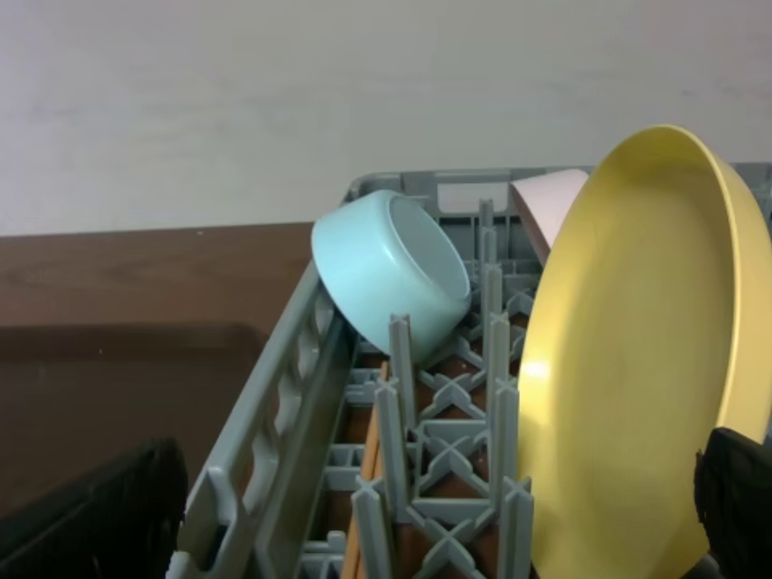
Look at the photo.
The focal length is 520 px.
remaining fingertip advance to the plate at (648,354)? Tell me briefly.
4.1 inches in the pointing direction.
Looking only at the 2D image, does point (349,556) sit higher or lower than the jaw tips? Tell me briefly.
In the 2D image, point (349,556) appears lower than the jaw tips.
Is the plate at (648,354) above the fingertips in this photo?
Yes.
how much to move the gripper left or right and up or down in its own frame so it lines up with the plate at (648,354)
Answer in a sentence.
Move 3.3 inches to the right and 1.5 inches down.
